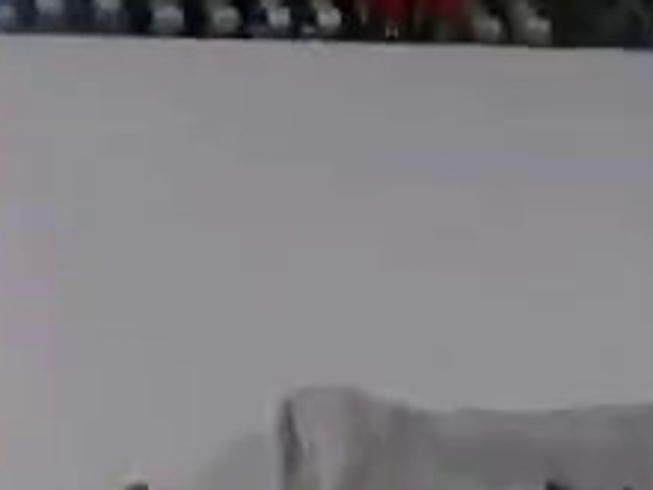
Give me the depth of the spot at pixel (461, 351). 30.2 cm.
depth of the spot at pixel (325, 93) 48.0 cm.
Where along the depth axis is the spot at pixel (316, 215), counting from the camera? 37.2 cm.
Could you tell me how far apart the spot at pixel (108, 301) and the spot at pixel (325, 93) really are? 20.5 cm.
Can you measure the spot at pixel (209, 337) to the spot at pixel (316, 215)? 9.1 cm.
